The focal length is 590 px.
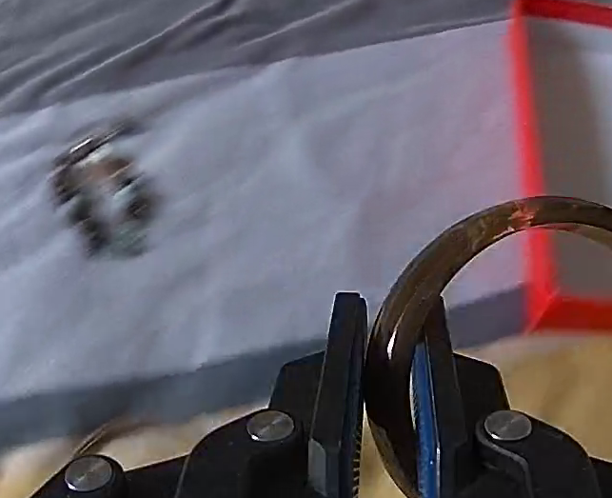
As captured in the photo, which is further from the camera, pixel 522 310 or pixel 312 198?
pixel 312 198

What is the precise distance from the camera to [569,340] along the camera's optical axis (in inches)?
9.67

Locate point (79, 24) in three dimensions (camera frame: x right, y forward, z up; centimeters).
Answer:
(-17.0, 38.2, 15.5)

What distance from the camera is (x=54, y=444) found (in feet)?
0.743

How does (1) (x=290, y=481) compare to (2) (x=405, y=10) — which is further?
(2) (x=405, y=10)

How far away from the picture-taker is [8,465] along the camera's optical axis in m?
0.220

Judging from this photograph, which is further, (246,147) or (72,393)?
(246,147)

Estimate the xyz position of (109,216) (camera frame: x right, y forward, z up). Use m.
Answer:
(-0.101, 0.290, 0.014)

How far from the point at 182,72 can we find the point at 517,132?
0.206 metres

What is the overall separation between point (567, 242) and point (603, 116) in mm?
99

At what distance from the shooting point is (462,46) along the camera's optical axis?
0.354 meters

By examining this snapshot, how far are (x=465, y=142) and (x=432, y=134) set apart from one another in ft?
0.063

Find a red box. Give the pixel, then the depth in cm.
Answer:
[523, 141], 29.2 cm

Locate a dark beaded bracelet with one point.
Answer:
(105,198)

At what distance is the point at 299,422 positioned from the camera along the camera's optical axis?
8.2 centimetres

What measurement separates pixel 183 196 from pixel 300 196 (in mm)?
60

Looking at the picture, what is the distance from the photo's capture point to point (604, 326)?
238 millimetres

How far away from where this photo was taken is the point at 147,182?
30.2 cm

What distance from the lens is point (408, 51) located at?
1.157 ft
